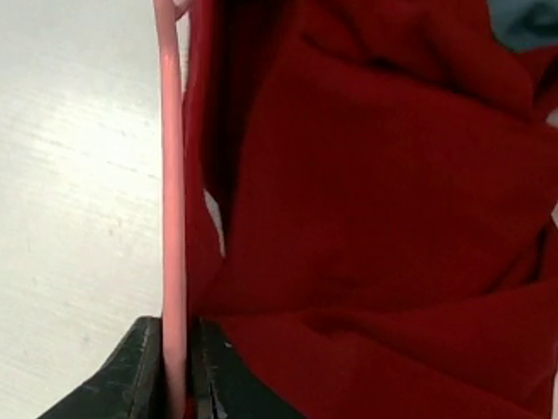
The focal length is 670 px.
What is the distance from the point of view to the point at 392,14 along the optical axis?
37.5cm

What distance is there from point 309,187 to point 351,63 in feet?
0.243

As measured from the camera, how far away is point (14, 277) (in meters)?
0.406

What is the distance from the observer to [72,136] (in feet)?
1.408

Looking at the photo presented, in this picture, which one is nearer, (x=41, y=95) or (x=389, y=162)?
(x=389, y=162)

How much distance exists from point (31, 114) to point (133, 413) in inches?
15.24

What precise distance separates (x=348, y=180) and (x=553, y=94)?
128 mm

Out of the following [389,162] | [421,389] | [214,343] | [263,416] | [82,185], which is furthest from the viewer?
[82,185]

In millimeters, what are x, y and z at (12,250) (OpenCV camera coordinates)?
(-171, 26, 411)

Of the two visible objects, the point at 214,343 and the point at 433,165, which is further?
the point at 433,165

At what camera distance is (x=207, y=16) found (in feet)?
0.917

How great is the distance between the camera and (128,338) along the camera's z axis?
124 millimetres

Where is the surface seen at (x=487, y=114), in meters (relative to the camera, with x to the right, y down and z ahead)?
(0.108, -0.050, 0.375)

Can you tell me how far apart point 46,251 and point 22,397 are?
9.2 centimetres

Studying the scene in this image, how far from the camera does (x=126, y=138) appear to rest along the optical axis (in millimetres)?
426

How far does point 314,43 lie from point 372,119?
52 mm

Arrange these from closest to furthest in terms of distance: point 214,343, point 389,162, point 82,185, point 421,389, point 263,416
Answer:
point 263,416 → point 214,343 → point 421,389 → point 389,162 → point 82,185

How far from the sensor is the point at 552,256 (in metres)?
0.369

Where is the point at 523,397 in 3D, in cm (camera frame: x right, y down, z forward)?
(12.0, 9.4, 35.0)

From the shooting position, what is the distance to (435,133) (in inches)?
14.52

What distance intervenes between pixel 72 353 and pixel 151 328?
0.286 metres

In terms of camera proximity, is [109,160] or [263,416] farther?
[109,160]

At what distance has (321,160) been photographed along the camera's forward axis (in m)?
0.357
